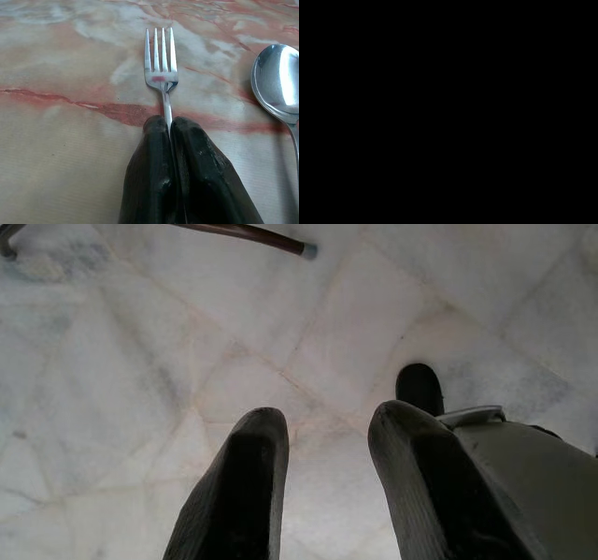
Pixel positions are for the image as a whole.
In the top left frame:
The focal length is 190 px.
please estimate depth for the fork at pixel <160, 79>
132 mm.
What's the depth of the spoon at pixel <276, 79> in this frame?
122 mm.
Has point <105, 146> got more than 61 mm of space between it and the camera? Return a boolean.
True
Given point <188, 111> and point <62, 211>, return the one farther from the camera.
Point <188, 111>.
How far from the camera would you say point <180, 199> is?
68 mm.
